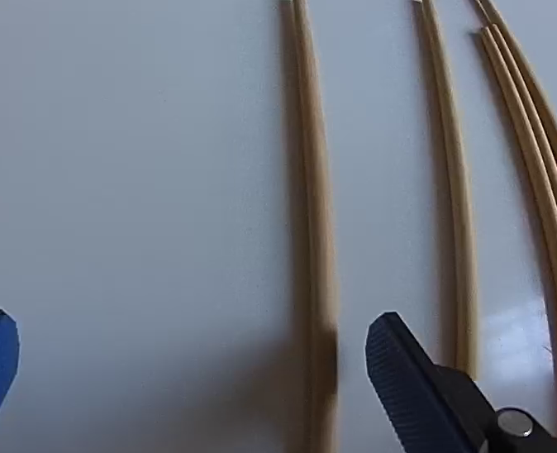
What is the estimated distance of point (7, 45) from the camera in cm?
14.5

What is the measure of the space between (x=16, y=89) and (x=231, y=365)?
10.6 centimetres

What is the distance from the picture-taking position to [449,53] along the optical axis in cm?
18.0

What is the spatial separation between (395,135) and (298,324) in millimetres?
70

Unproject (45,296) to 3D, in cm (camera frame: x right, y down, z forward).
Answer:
(-6.0, 1.9, 12.1)

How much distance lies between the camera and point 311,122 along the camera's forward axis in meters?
0.154

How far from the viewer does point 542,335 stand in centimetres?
14.6

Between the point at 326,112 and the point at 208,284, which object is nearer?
the point at 208,284

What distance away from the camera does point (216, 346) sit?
12.6 centimetres

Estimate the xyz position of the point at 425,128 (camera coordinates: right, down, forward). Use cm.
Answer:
(5.0, -3.2, 16.4)

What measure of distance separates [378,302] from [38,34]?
13.9cm

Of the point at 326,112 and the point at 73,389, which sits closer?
the point at 73,389

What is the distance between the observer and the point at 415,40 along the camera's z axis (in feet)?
0.587

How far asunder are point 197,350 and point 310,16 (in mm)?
122

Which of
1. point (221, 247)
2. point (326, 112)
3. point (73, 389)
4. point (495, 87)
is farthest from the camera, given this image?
point (495, 87)

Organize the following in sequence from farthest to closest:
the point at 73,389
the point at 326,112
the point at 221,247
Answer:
the point at 326,112
the point at 221,247
the point at 73,389

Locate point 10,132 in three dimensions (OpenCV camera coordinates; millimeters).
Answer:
(-80, -28, 134)

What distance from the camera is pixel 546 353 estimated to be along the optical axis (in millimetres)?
144

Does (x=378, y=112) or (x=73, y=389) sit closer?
(x=73, y=389)

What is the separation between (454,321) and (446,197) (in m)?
0.039

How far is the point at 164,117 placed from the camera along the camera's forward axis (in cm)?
14.6

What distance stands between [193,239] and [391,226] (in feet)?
0.190

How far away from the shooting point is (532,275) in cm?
15.3
